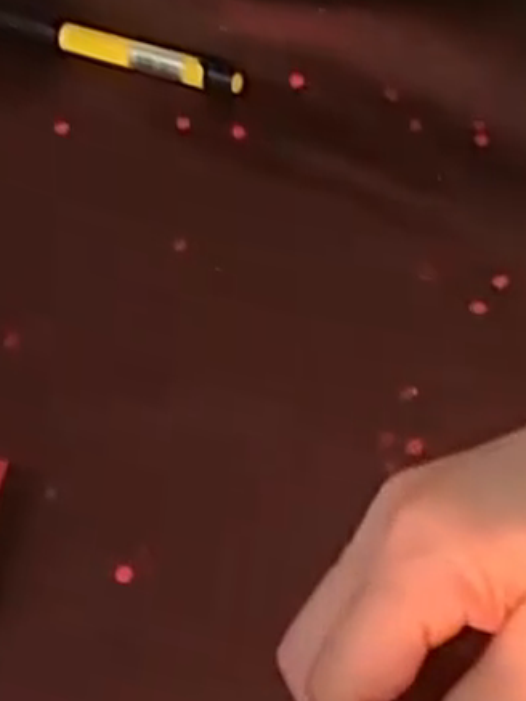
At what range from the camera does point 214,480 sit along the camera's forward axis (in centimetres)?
36.9

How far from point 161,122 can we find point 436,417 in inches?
6.19

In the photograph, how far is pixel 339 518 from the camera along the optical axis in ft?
1.193

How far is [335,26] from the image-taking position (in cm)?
45.6

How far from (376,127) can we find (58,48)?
12.7cm

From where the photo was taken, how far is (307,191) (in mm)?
419

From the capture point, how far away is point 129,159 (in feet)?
1.434

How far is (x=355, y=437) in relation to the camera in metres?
0.375

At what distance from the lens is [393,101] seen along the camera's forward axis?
44.3cm

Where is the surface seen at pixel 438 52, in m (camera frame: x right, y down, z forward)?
(0.065, -0.111, 0.443)

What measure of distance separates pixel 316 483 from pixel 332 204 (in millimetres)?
104

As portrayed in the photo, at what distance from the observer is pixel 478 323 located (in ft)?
1.280

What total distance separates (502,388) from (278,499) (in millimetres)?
80

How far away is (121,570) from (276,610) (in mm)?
48

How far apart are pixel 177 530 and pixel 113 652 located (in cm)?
4.0

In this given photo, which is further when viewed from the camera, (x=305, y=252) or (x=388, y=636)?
(x=305, y=252)

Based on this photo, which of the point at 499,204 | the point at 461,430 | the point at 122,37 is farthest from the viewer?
the point at 122,37

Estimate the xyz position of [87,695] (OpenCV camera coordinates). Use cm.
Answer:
(-5.0, 9.9, 34.3)

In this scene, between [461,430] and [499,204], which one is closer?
[461,430]

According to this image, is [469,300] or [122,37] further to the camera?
[122,37]

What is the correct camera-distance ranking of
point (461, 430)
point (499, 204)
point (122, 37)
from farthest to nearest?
point (122, 37), point (499, 204), point (461, 430)

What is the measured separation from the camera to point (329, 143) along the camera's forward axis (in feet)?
1.431

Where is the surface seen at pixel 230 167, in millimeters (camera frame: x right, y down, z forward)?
(-12, -66, 431)
